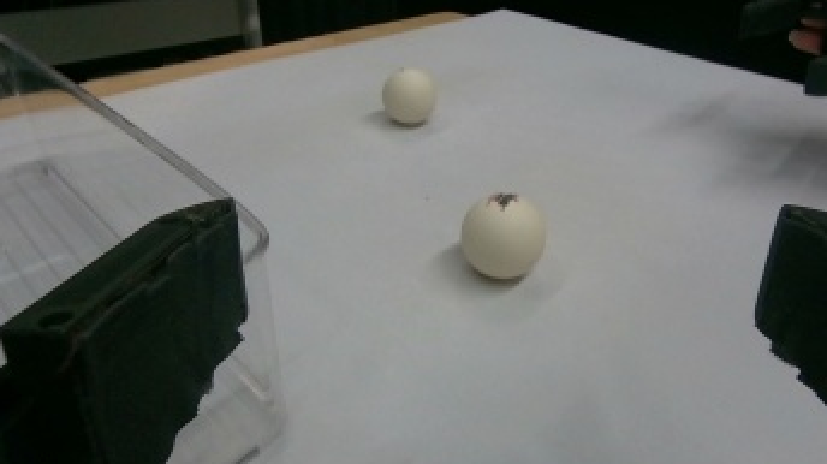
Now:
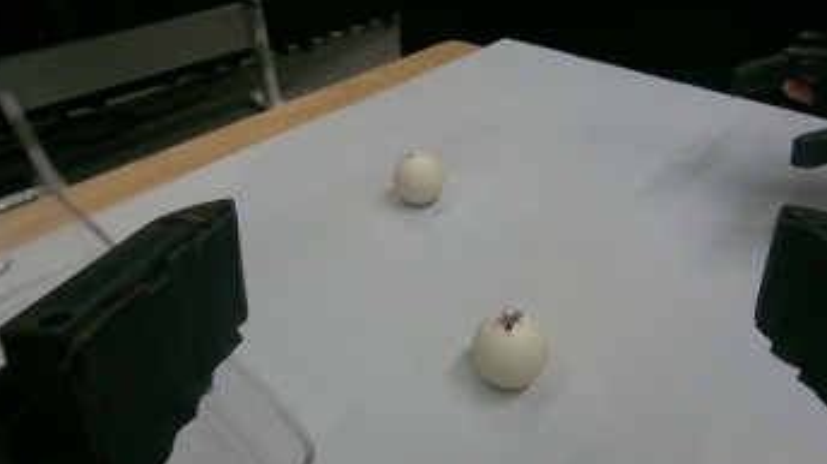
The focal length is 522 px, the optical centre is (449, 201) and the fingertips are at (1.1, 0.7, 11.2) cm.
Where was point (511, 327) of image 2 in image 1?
[506, 203]
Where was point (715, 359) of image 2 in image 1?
[721, 274]
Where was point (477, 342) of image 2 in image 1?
[466, 229]
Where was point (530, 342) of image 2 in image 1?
[526, 222]
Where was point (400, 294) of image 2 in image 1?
[383, 196]
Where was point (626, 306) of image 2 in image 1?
[626, 221]
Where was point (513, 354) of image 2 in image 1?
[508, 234]
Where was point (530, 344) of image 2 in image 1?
[526, 224]
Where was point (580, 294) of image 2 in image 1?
[578, 207]
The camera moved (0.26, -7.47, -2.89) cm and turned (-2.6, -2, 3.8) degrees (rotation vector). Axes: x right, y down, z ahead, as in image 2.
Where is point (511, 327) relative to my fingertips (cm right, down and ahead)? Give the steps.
Match in image 1: (506, 203)
Lens distortion: small
Without the rotation = (506, 203) rotated by (2.6, 2, -3.8) degrees = (524, 175)
Parallax in y = 175 - 327 = -152 px
Pixels from centre = 175 - 201 = -26 px
Depth = (focal length * move down - pixels from centre * move ahead) / parallax = (522 * (-7.47) - (-26) * (-2.89)) / (-152) = (-3899.34 - 75.14) / (-152) = -3974.48 / (-152) = 26.1 cm
Right of the camera = (x - centre x) * depth / focal length = (511 - 449) * 26.1 / 522 = 3.1 cm
Down from the camera = (y - centre y) * depth / focal length = (327 - 201) * 26.1 / 522 = 6.3 cm
From the fingertips = (right, down, depth) - fingertips = (3.1, 6.3, 26.1) - (1.1, 0.7, 11.2) = (2.0, 5.6, 14.9) cm
Would the fingertips close on that exact spot? no
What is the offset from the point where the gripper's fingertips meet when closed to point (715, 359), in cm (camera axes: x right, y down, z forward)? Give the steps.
Match in image 1: (721, 274)
Lens distortion: small
Without the rotation = (721, 274) rotated by (2.6, 2, -3.8) degrees = (747, 232)
Parallax in y = 232 - 359 = -127 px
Pixels from centre = 232 - 201 = 31 px
Depth = (focal length * move down - pixels from centre * move ahead) / parallax = (522 * (-7.47) - 31 * (-2.89)) / (-127) = (-3899.34 - (-89.59)) / (-127) = -3809.75 / (-127) = 30.0 cm
Right of the camera ~ 15.4 cm
Down from the camera ~ 9.2 cm
From the fingertips = (right, down, depth) - fingertips = (15.4, 9.2, 30.0) - (1.1, 0.7, 11.2) = (14.3, 8.5, 18.8) cm
Would the fingertips close on that exact spot? no
